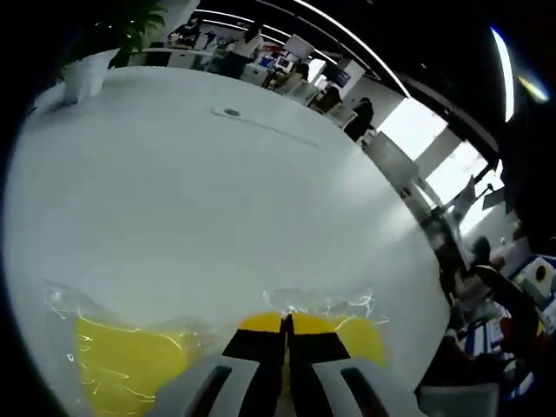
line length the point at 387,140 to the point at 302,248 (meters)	1.50
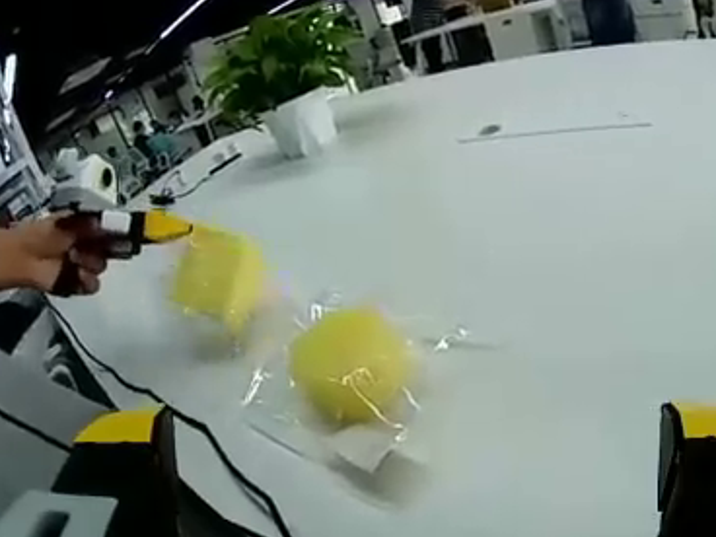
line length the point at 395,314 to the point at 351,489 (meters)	0.16
